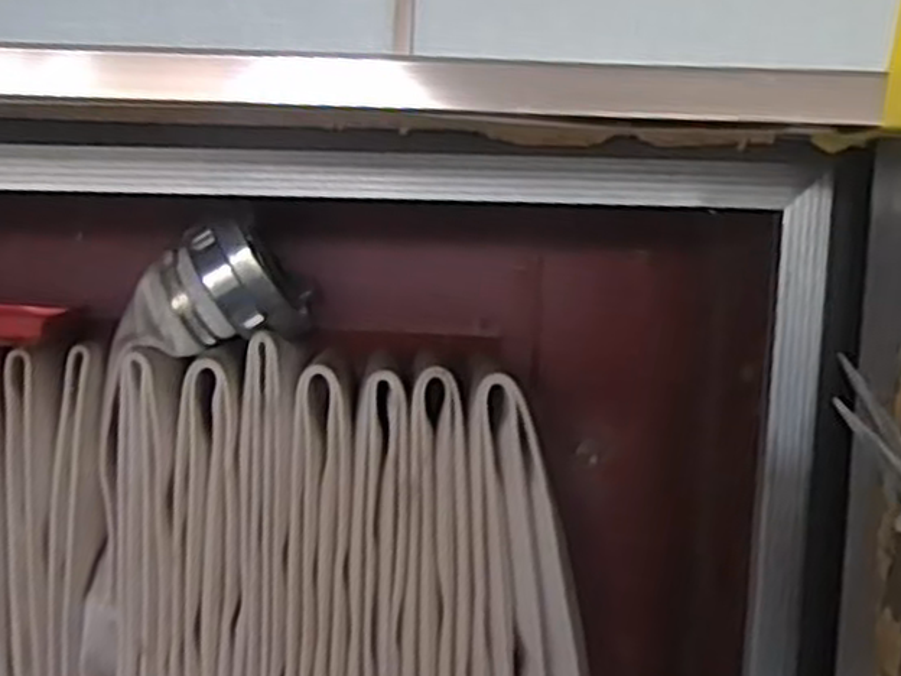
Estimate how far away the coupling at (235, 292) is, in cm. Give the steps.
Edges: (166, 298), (305, 298)
Real size ≈ 9.1 cm
Apparent size = 305 - 166 = 139 px
Focal length ≈ 1030 px
Distance = focal length · real size / apparent size = 1030 · 9.1 / 139 = 67.4 cm
